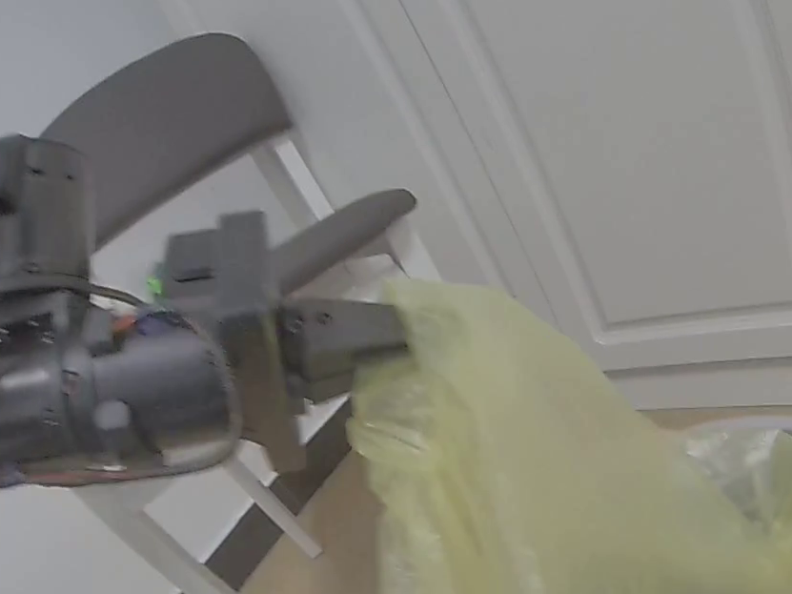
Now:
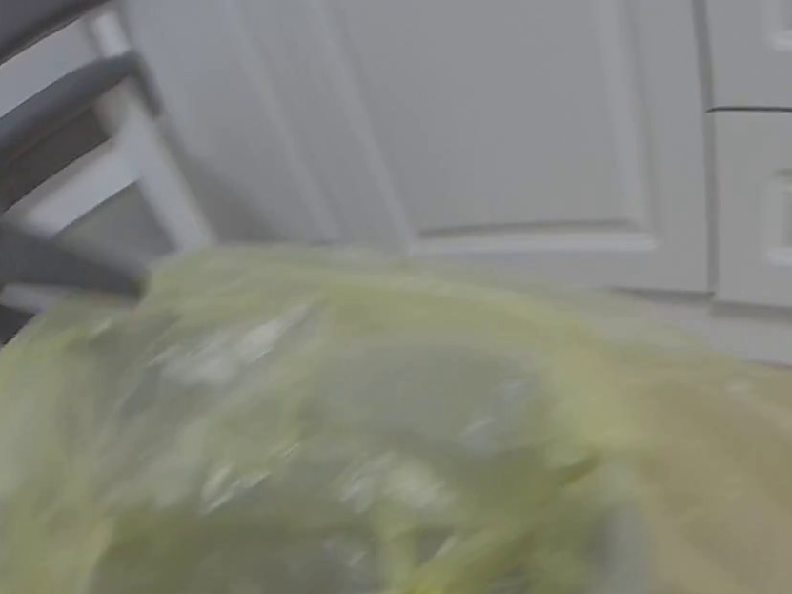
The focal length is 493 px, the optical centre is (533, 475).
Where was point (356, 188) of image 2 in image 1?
[546, 290]
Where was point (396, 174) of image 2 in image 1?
[585, 276]
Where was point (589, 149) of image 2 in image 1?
[763, 246]
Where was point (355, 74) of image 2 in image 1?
[548, 194]
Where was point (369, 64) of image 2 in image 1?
[561, 185]
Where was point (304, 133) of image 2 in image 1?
[494, 246]
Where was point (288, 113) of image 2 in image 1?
[478, 229]
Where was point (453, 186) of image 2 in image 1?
[640, 284]
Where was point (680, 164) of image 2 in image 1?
out of view
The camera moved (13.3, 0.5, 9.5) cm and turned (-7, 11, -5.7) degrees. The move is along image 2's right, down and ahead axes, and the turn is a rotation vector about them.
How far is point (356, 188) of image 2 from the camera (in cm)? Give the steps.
Same point in image 1: (546, 290)
Lens distortion: too large to triangulate
Depth: about 50.8 cm
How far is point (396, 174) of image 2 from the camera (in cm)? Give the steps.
Same point in image 1: (585, 276)
Lens distortion: too large to triangulate
Depth: about 47.9 cm
